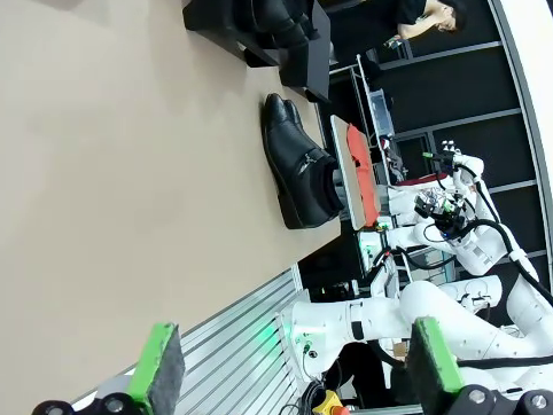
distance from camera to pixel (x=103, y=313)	33 cm
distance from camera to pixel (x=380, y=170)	474 cm
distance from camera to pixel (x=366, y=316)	100 cm
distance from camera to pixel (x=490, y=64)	430 cm
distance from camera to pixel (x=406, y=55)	465 cm
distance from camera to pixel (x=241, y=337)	82 cm
